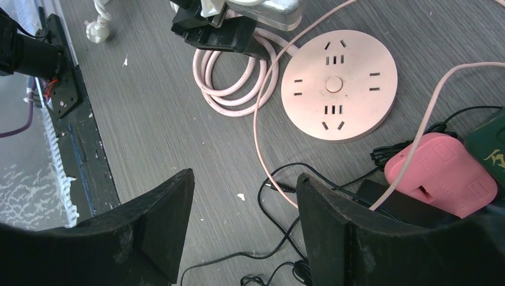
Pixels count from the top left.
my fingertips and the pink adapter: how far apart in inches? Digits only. 6.1
